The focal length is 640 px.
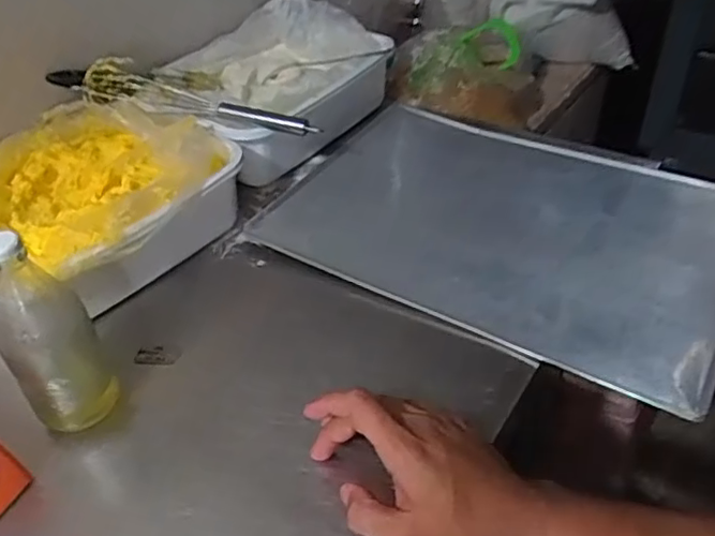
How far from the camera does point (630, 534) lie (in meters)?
0.401

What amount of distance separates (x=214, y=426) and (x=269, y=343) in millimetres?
96

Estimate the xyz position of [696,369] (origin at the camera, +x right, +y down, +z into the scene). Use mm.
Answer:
(264, 79, 511)

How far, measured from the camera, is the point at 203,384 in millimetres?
540

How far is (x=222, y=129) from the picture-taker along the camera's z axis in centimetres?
69.8

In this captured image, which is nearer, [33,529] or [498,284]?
[33,529]

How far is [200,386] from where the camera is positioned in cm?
53.8

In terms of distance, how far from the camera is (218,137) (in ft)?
2.293

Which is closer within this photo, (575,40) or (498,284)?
(498,284)

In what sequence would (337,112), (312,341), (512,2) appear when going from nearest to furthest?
(312,341) < (337,112) < (512,2)

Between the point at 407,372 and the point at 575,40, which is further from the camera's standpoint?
the point at 575,40

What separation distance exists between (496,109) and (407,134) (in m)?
0.174

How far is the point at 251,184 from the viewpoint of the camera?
2.563 feet

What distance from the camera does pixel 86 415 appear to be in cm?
50.3

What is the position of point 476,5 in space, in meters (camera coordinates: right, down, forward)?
(0.181, -0.399, 0.984)

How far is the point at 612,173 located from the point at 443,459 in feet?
1.561

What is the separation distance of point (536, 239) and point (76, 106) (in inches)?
20.57

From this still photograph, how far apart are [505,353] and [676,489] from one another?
956 mm

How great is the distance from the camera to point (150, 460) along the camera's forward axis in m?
0.485

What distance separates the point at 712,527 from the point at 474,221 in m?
0.354

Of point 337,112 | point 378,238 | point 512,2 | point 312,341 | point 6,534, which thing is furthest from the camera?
point 512,2

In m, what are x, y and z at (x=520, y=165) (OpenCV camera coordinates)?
(0.189, -0.119, 0.755)

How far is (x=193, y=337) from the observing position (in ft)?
1.917
